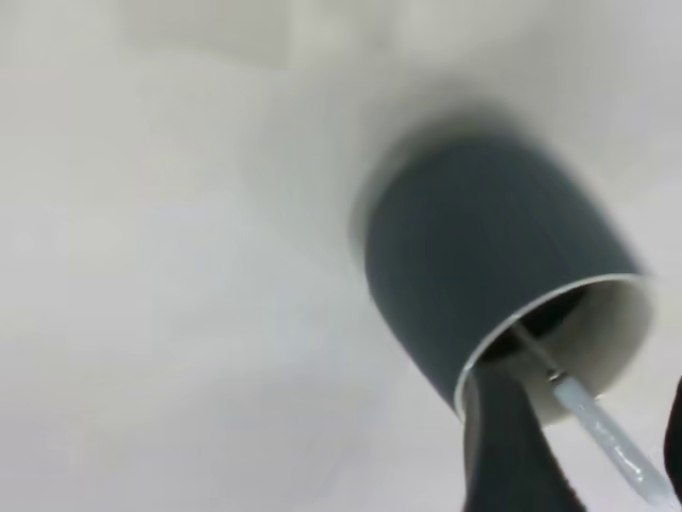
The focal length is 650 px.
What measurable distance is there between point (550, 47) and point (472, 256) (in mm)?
85

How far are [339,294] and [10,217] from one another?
136mm

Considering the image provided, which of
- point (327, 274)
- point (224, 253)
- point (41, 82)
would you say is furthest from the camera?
point (327, 274)

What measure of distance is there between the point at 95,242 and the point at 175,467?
154 mm

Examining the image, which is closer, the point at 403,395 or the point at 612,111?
the point at 612,111

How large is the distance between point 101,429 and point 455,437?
0.22m

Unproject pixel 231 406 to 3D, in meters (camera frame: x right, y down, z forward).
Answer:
(-0.057, 0.070, 0.322)

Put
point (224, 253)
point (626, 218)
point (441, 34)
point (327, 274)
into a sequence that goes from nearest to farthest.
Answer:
point (441, 34) → point (224, 253) → point (327, 274) → point (626, 218)

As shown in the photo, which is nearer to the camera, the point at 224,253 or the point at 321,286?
the point at 224,253

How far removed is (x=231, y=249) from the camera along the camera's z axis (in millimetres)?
255

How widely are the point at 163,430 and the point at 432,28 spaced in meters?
0.22

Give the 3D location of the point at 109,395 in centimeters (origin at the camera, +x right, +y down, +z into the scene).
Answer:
(-10.4, 5.7, 28.7)

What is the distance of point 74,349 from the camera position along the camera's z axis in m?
0.26

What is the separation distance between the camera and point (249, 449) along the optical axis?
0.35m

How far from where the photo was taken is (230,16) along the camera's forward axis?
0.19 metres

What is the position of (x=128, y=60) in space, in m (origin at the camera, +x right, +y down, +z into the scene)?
(-0.064, -0.060, 0.192)

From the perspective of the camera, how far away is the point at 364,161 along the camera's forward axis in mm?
247

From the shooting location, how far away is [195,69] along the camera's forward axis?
0.659 ft

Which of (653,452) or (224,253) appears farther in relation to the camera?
(653,452)

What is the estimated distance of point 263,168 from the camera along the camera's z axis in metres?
0.23

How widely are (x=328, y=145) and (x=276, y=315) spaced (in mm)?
87

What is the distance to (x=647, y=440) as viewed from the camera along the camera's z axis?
53.0 cm

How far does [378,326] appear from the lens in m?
0.32
